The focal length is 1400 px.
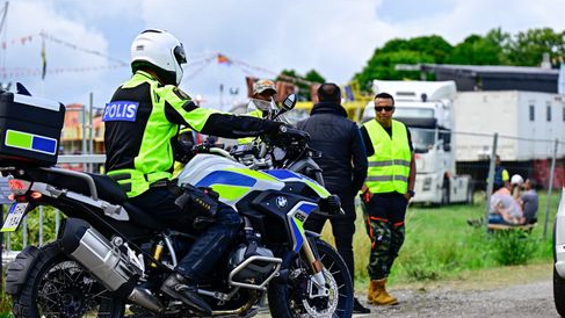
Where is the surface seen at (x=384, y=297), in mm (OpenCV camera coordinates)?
(903, 1227, 12459)

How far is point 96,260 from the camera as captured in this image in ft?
25.2

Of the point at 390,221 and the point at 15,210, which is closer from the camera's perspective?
the point at 15,210

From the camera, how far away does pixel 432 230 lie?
790 inches

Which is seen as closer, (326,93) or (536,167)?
(326,93)

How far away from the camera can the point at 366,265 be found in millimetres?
15233

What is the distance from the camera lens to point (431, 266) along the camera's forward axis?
16606mm

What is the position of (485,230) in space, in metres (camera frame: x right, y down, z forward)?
(2.98, 1.05, 20.70)

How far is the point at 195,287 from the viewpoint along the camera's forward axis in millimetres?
8186

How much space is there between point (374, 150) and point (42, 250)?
17.1ft

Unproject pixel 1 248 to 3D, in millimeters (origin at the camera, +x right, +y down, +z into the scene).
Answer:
(-2277, 730, 11340)

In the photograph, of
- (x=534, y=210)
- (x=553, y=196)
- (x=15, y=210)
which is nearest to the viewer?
(x=15, y=210)

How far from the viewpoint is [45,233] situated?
12.8 metres

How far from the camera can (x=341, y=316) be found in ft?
29.4

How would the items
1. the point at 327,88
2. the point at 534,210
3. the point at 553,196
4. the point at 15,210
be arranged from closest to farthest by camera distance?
1. the point at 15,210
2. the point at 327,88
3. the point at 534,210
4. the point at 553,196

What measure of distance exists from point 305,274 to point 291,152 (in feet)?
2.59

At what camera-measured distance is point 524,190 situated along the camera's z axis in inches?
951

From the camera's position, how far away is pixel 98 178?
7.89m

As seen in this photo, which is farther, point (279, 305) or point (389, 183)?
point (389, 183)

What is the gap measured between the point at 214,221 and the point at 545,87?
46.7 metres

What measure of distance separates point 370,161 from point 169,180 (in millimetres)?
4541

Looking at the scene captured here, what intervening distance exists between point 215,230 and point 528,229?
1282cm

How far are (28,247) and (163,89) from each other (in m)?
1.23
